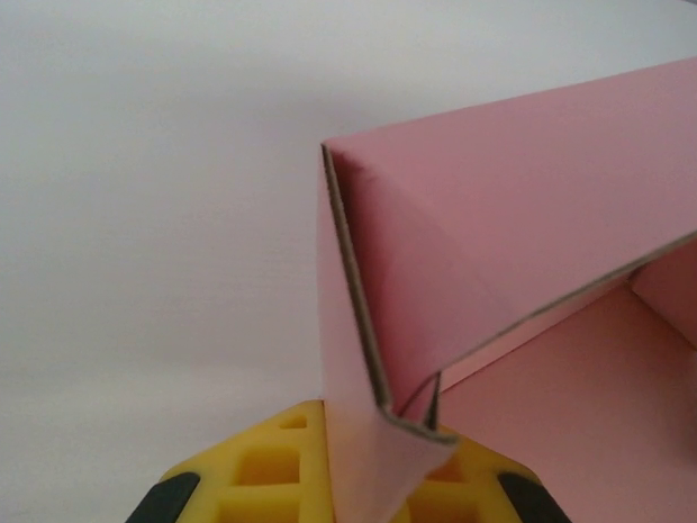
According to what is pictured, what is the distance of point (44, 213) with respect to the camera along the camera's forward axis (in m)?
0.212

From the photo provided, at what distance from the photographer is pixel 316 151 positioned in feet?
0.910

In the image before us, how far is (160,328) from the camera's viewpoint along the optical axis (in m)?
0.214

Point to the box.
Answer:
(498,240)

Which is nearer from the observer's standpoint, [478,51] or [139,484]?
[139,484]

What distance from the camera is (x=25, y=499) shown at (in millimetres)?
177

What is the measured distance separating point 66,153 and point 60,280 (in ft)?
0.223

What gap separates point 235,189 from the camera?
25.1 cm

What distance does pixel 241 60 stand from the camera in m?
0.280

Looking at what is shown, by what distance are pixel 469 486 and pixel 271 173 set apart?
22.7 centimetres

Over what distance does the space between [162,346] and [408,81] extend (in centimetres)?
24.7

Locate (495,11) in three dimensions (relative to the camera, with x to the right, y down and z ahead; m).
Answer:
(0.130, -0.221, 0.389)

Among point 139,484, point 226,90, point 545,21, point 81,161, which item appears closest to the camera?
point 139,484

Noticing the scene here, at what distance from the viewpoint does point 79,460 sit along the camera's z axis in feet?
0.612

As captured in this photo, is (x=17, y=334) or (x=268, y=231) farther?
(x=268, y=231)

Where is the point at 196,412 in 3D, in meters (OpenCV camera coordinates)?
(-0.072, 0.071, 0.208)

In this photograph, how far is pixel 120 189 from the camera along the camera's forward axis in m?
0.229

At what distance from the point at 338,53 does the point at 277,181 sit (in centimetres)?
11.6
